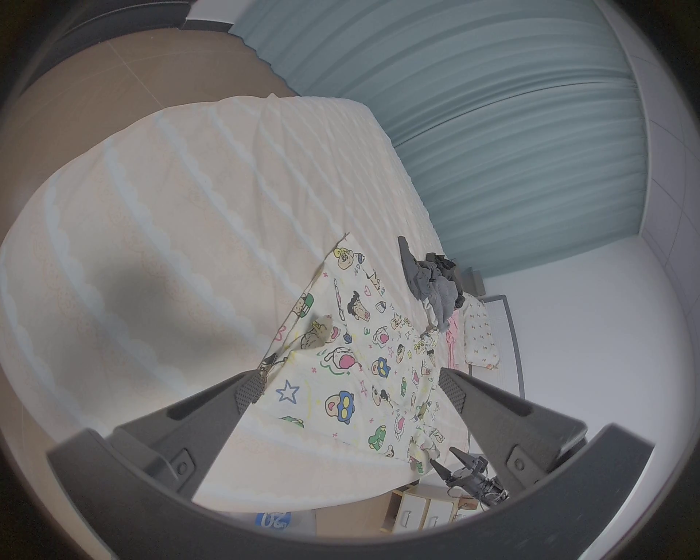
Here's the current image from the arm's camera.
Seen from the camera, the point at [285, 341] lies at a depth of 201 millimeters.
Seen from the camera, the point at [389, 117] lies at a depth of 1037 millimeters.
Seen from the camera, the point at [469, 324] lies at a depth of 1354 millimeters.
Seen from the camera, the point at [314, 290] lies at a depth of 252 millimeters.
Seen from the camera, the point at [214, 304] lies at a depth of 152 millimeters.
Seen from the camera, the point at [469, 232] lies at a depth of 1539 millimeters.
